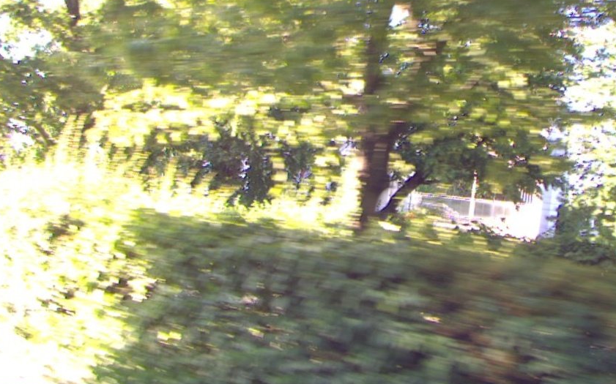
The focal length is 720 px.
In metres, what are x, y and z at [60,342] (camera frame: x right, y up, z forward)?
(-1.82, -1.07, 5.30)

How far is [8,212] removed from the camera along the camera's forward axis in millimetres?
6870

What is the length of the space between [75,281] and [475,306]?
3.54 metres

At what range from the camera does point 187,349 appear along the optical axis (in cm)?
502

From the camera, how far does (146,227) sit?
4.99 metres

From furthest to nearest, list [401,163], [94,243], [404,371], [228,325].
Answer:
[401,163] > [94,243] > [228,325] > [404,371]

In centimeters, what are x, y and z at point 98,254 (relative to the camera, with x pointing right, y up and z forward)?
(-169, -49, 587)

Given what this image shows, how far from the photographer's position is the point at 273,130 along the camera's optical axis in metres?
6.20

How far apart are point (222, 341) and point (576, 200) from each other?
1625cm

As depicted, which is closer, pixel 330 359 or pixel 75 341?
pixel 330 359

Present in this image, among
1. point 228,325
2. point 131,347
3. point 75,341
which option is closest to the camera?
point 228,325

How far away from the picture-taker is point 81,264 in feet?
19.2

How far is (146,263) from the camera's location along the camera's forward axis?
500 cm

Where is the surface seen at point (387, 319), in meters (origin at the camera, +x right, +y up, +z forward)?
(0.42, -0.65, 3.76)

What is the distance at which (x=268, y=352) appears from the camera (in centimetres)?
404

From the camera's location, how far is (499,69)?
301 cm

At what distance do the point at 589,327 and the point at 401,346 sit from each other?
3.00 ft

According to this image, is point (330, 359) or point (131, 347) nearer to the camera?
point (330, 359)

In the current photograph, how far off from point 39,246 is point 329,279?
11.1 feet

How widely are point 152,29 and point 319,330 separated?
5.73ft

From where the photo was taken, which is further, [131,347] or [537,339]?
[131,347]

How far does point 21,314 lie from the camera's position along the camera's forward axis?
6.49 meters

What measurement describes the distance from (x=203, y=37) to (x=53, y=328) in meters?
3.13
